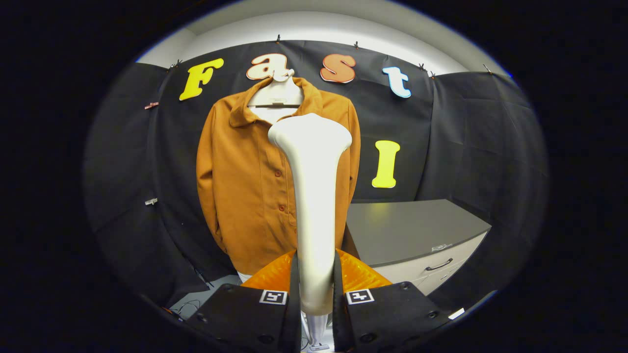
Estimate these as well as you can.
Tell me the distance between the camera and the spot at pixel (254,231).
About 39 centimeters from the camera.
What's the depth of the grey-topped cabinet in this frame?
Depth: 39 centimeters.
Range to the spot at pixel (318,272)?
That's 11 centimeters.
Find the white garment steamer and give the pixel.
(314,196)
